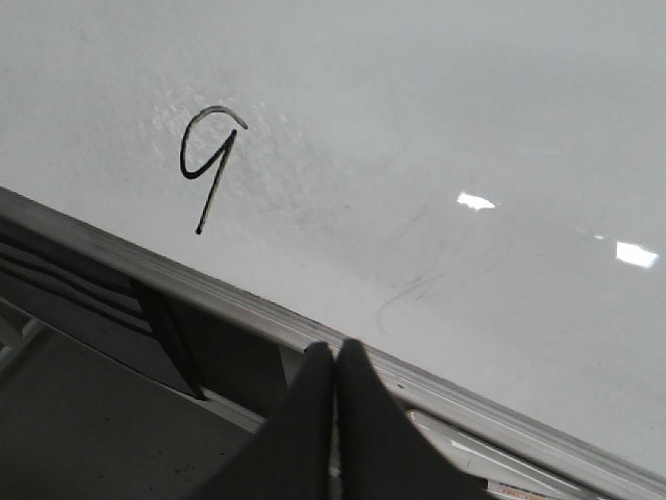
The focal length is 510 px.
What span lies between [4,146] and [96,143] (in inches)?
3.16

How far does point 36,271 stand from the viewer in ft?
1.791

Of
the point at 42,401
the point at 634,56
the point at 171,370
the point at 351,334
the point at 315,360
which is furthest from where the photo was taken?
the point at 42,401

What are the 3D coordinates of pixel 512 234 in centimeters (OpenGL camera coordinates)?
(8.4, 0.2, -24.5)

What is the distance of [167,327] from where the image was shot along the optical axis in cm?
51.8

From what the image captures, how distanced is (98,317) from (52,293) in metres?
0.063

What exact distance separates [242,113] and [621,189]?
194 millimetres

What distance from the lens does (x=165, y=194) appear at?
0.311 m

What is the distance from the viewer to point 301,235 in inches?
11.20

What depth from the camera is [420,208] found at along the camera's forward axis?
10.19 inches

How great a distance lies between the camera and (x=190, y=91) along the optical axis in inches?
11.64

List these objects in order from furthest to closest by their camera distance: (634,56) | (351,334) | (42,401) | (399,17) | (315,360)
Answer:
(42,401) → (351,334) → (399,17) → (634,56) → (315,360)

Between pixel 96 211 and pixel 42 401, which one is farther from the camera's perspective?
pixel 42 401

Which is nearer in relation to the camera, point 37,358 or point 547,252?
point 547,252

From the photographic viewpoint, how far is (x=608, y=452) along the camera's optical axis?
0.799 ft

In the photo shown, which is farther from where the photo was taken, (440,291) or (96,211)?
(96,211)

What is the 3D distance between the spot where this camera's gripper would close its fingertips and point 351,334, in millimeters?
166

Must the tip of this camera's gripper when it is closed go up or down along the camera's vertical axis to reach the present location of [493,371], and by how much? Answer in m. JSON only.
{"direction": "down", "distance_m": 0.034}

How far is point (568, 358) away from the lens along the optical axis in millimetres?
244

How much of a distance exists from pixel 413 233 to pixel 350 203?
3.8 cm

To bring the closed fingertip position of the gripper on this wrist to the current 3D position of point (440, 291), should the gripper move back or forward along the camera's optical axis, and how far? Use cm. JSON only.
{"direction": "forward", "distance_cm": 14.4}

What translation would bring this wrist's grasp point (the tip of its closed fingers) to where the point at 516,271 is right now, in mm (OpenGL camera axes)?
(86, 16, -129)

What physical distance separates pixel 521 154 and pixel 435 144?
0.040 metres

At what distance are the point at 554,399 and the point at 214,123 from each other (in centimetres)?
23.1

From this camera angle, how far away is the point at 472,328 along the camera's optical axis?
25.8 centimetres

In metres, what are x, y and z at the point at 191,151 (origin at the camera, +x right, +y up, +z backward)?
(-0.085, 0.052, -0.301)

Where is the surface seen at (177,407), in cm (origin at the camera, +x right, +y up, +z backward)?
(-34.1, -36.0, -109.5)
